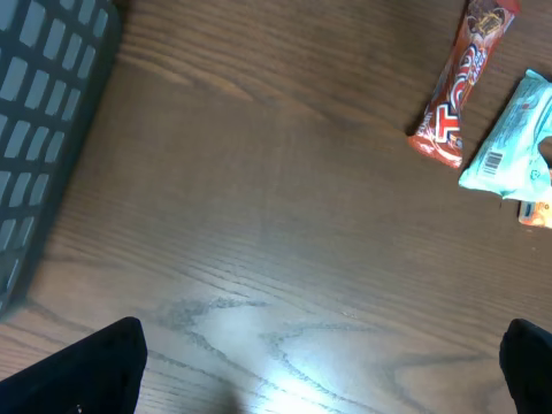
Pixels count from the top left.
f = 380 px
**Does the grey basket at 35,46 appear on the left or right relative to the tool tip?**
Left.

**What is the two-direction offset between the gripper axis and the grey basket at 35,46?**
Left 185 millimeters / up 61 millimeters.

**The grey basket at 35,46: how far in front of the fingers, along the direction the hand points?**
188 millimeters.

